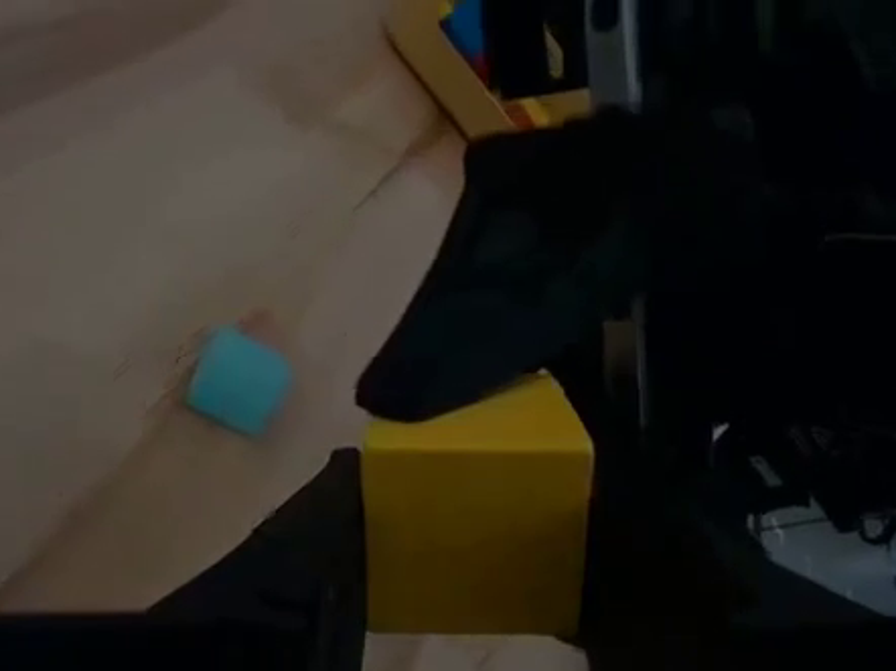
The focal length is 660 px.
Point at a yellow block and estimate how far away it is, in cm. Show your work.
Location: (479, 505)
Edge pixels: (478, 406), (478, 633)
Apparent size = 633 - 406 = 227 px
Real size: about 3.0 cm
Depth = focal length * real size / apparent size = 660 * 3.0 / 227 = 8.7 cm
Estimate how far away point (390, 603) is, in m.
0.085
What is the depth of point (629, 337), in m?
0.149
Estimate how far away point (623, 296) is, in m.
0.122
